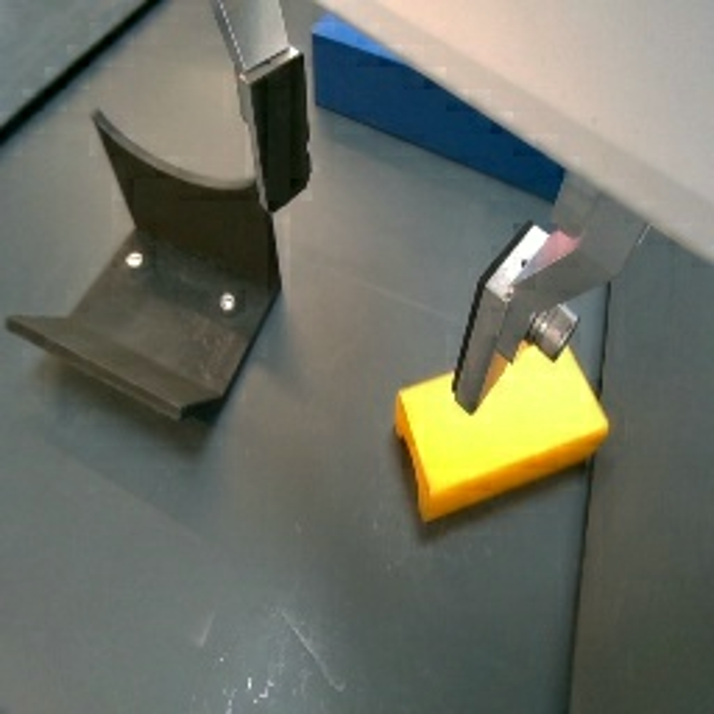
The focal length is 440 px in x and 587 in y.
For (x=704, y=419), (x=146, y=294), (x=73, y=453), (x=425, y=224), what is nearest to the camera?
(x=704, y=419)

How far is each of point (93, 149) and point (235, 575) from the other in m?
0.315

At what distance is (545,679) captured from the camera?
0.198 m

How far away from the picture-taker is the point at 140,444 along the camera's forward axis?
25.1 centimetres

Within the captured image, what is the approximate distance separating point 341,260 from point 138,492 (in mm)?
172

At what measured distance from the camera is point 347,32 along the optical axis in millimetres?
358

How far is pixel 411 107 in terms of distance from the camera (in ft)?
1.165

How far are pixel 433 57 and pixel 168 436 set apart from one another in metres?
0.228

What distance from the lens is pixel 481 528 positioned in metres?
0.229

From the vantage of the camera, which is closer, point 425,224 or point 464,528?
point 464,528

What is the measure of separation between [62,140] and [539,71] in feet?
1.431

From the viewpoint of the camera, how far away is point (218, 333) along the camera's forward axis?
278 millimetres

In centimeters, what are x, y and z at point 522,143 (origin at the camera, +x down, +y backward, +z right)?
(-12.1, -32.7, 13.2)

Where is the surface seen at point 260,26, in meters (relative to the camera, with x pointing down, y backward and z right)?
(-0.083, -0.144, -0.029)

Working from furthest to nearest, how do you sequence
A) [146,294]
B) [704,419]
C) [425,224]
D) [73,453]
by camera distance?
[425,224] > [146,294] > [73,453] > [704,419]

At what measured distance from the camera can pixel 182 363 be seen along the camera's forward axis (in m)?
0.267

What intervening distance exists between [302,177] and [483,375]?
0.092 m

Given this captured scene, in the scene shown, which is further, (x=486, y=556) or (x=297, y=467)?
(x=297, y=467)

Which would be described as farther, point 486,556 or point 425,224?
point 425,224

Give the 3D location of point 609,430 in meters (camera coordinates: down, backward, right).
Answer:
(0.031, -0.238, 0.144)

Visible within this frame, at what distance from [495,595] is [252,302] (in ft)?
0.634

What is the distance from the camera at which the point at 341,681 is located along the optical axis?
0.651 ft

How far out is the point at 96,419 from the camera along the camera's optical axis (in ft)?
0.847
